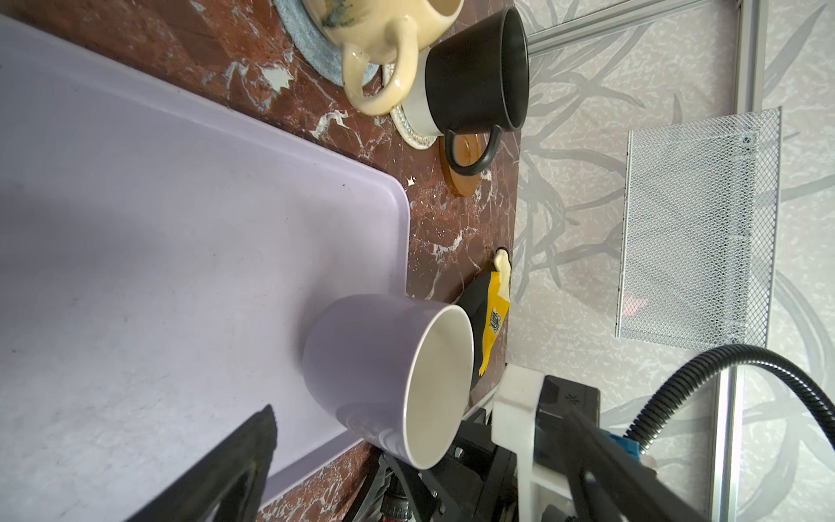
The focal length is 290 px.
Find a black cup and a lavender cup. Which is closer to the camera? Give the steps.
Black cup: at (476, 64), depth ≈ 23.3 cm
Lavender cup: at (387, 359), depth ≈ 15.4 cm
Compare the depths: 15.4 < 23.3
Closer: lavender cup
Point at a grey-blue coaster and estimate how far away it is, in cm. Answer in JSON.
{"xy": [323, 55], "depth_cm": 21.2}
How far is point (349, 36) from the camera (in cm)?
18.0
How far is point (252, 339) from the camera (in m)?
0.185
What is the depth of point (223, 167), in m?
0.166
